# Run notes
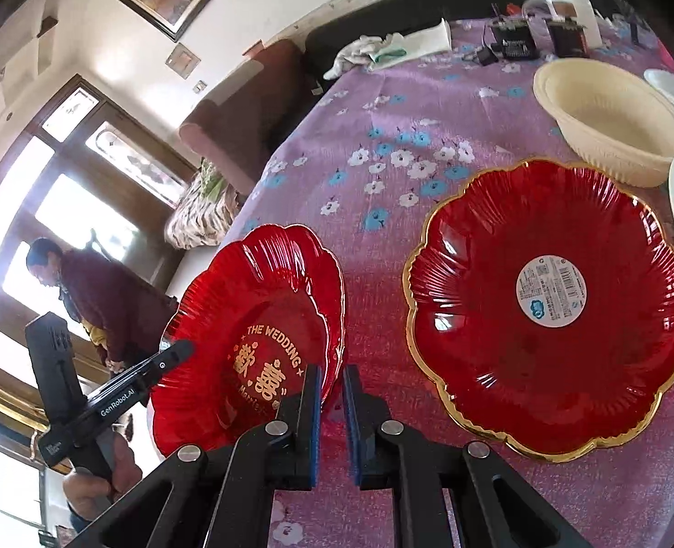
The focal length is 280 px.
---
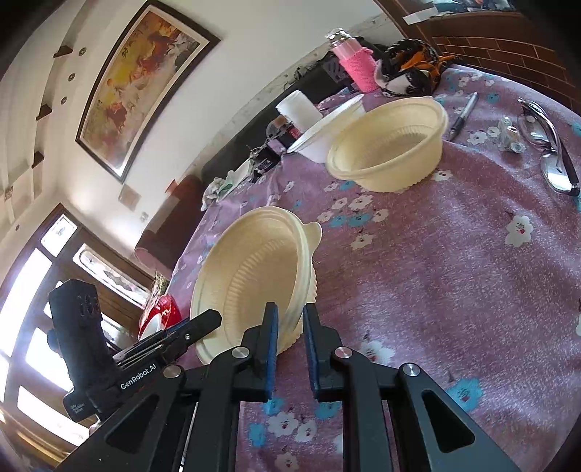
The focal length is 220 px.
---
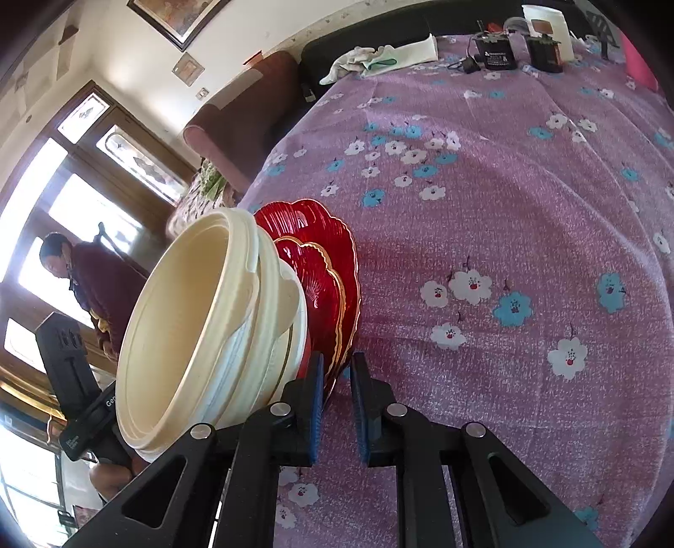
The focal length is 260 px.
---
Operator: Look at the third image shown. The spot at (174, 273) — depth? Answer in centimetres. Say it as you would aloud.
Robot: Seventeen centimetres.
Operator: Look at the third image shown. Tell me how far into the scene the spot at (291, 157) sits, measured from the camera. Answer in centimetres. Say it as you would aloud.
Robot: Thirty-four centimetres.
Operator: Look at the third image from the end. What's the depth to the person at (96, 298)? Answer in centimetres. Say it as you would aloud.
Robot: Eighty-six centimetres.
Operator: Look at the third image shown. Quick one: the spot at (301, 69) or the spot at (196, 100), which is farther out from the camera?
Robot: The spot at (196, 100).
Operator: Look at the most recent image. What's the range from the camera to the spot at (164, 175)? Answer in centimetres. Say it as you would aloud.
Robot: Two hundred forty-six centimetres.
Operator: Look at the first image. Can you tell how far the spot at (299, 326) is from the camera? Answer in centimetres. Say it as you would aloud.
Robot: Twenty centimetres.
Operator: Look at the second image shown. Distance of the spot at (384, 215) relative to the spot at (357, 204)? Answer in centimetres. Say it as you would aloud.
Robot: Four centimetres.
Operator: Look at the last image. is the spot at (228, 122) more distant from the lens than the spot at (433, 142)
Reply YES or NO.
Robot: YES.
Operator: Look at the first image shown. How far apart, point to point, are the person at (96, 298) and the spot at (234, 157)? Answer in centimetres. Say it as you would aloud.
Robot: Ninety centimetres.
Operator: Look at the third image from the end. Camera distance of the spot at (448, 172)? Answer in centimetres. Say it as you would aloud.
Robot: Twenty-one centimetres.
